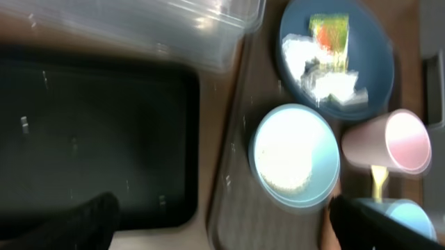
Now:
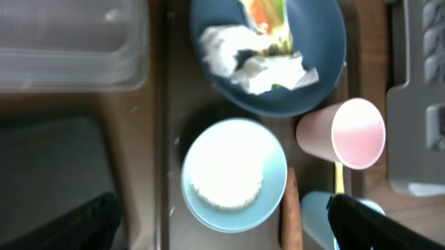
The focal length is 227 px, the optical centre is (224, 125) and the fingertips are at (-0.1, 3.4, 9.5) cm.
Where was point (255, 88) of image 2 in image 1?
[317, 89]
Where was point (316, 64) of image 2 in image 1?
[366, 85]
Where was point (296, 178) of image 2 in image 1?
[340, 182]
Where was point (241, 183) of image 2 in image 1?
[294, 171]
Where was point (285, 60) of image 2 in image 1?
[343, 75]
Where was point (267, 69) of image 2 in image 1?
[328, 77]
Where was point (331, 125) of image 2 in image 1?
[384, 129]
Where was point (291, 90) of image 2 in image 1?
[342, 103]
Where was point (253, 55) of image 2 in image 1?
[318, 64]
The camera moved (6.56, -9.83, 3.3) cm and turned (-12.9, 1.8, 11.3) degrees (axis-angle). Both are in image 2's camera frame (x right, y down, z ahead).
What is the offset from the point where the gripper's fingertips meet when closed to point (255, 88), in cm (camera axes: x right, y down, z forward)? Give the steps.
Same point in image 1: (317, 89)
Lens distortion: small
Corrected for the turn = (317, 89) rotated by (12.9, -1.8, -11.3) degrees = (301, 16)
Parallax in y = 16 − 88 = -72 px
Pixels from centre = 16 − 125 = -109 px
Depth = (focal length × move down − pixels from centre × move ahead) / parallax = (227 × (-9.83) − (-109) × 3.3) / (-72) = (-2231.41 − (-359.7)) / (-72) = -1871.71 / (-72) = 26.0 cm
Right of the camera = (x − centre x) × depth / focal length = (255 − 224) × 26.0 / 227 = 3.6 cm
Down from the camera = (y − centre y) × depth / focal length = (88 − 125) × 26.0 / 227 = -4.2 cm
From the fingertips = (right, down, depth) − fingertips = (3.6, -4.2, 26.0) − (-0.1, 3.4, 9.5) = (3.7, -7.6, 16.5) cm
Between the fingers? no
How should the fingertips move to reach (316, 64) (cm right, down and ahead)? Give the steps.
Same point in image 1: (366, 85)
Lens distortion: small
Corrected for the turn = (366, 85) rotated by (12.9, -1.8, -11.3) degrees = (351, 2)
Parallax in y = 2 − 64 = -62 px
Pixels from centre = 2 − 125 = -123 px
Depth = (focal length × move down − pixels from centre × move ahead) / parallax = (227 × (-9.83) − (-123) × 3.3) / (-62) = (-2231.41 − (-405.9)) / (-62) = -1825.51 / (-62) = 29.4 cm
Right of the camera ≈ 12.1 cm
Down from the camera ≈ -8.0 cm
From the fingertips = (right, down, depth) − fingertips = (12.1, -8.0, 29.4) − (-0.1, 3.4, 9.5) = (12.2, -11.4, 19.9) cm
Between the fingers? no
